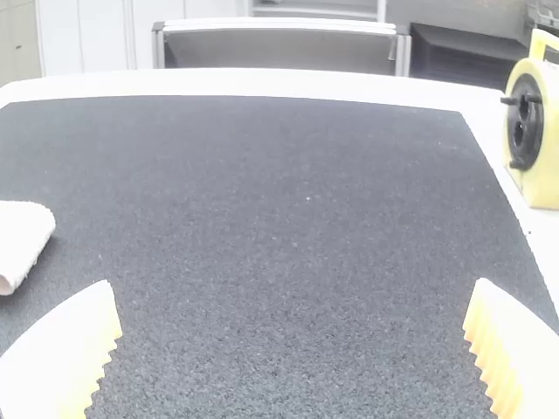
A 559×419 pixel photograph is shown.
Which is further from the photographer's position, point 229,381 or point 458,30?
point 458,30

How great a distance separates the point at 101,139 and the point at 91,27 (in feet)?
11.672

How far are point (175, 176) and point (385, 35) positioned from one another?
1008mm

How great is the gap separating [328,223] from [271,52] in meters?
1.055

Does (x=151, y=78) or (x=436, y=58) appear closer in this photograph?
(x=151, y=78)

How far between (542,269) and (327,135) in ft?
1.235

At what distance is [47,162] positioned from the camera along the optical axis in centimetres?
62.7

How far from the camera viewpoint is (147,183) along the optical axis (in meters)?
0.569

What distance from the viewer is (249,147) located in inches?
25.88

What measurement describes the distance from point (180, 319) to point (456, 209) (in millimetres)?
334

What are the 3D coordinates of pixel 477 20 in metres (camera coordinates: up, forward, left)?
(1.753, 3.610, -1.696)

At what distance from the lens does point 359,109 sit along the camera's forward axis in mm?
808

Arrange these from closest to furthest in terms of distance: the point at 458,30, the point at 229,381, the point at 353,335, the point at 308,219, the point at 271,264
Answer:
1. the point at 229,381
2. the point at 353,335
3. the point at 271,264
4. the point at 308,219
5. the point at 458,30

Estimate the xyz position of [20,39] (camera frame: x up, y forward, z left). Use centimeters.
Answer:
(175.4, 370.4, 259.7)

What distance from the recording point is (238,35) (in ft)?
4.553

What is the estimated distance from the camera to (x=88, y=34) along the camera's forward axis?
3614mm

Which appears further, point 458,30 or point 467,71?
point 458,30

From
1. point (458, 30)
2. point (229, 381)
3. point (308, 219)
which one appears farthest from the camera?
point (458, 30)

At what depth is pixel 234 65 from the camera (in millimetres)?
1451

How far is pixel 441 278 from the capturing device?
0.419 meters

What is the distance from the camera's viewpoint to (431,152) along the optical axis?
662 mm

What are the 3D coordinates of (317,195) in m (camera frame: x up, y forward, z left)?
(0.027, 0.549, -0.036)

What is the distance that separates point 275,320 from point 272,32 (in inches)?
46.77
